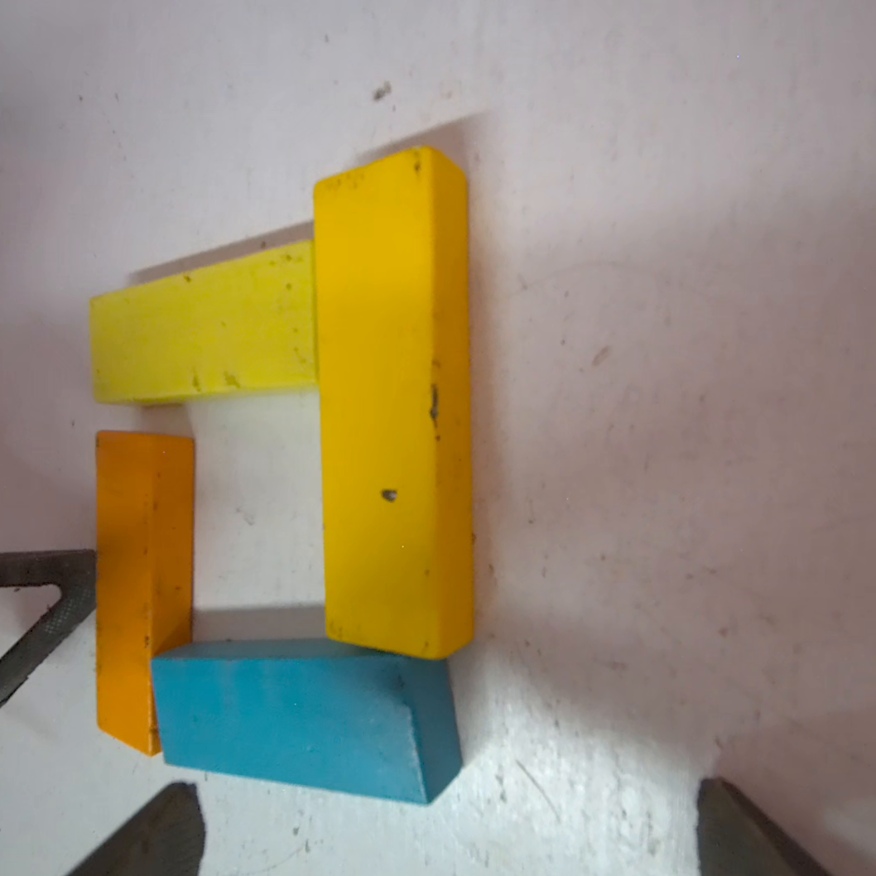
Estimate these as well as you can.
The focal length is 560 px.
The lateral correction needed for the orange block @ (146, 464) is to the left.
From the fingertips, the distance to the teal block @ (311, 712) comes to 0.050 meters.
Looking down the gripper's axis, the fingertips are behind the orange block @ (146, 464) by 0.079 meters.
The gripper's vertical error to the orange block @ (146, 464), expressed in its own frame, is 0.026 meters up.
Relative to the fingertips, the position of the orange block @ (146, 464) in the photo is higher.
